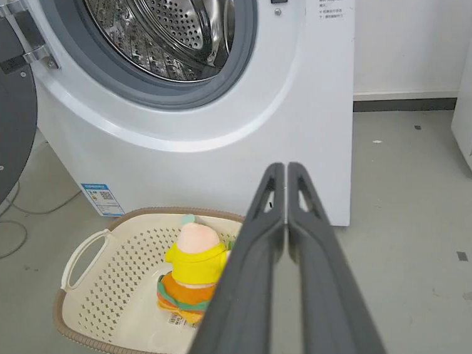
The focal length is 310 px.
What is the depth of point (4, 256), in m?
0.739
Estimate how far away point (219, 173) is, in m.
0.595
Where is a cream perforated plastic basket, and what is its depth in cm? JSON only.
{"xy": [110, 317], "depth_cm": 53.7}
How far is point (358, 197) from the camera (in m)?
0.741
